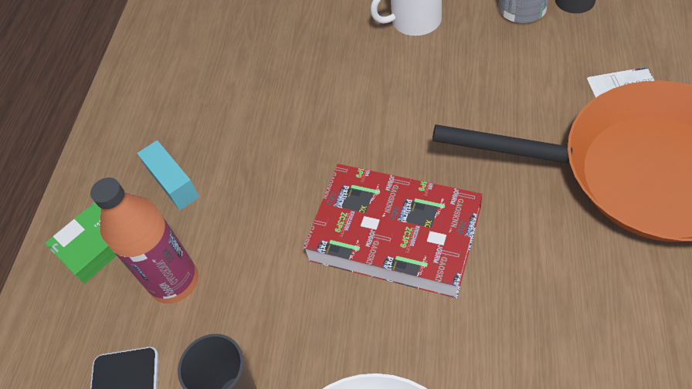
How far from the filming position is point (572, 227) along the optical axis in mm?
803

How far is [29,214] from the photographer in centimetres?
173.2

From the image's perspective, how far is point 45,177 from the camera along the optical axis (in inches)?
70.71

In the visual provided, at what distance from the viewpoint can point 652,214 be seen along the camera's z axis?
796 mm

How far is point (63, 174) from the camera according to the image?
0.943m

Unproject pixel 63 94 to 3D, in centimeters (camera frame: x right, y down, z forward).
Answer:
(-84.7, -30.0, 196.6)

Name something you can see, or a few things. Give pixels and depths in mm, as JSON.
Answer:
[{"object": "block", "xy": [168, 175], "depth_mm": 868}, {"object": "box", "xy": [83, 245], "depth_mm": 838}, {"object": "book", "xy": [395, 229], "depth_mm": 791}, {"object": "bottle", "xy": [144, 242], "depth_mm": 696}]

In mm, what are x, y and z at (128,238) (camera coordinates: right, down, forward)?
(-227, 46, 685)

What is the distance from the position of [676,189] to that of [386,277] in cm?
37.6

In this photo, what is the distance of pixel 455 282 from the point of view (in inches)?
29.32

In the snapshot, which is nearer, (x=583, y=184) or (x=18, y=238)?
(x=583, y=184)

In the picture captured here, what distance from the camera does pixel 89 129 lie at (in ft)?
3.236

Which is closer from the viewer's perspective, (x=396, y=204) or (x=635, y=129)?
(x=396, y=204)

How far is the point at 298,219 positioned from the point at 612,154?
0.417 metres

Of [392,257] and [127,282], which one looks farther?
[127,282]

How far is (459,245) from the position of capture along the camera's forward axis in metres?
0.770

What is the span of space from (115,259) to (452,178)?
0.454 metres

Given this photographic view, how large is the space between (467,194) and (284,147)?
272 mm
